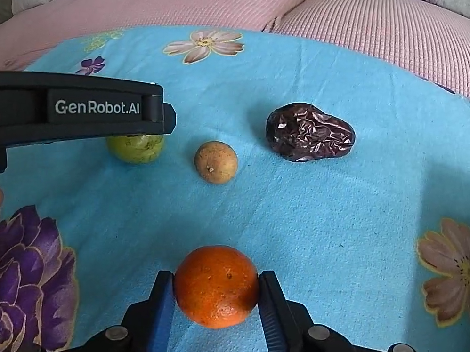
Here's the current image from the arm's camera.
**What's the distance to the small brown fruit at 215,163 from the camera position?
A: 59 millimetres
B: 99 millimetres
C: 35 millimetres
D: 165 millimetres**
D

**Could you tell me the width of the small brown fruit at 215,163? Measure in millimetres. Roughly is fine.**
26 millimetres

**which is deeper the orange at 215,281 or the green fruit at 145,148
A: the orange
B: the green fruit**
B

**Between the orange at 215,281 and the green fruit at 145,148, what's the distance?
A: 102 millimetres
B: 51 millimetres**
A

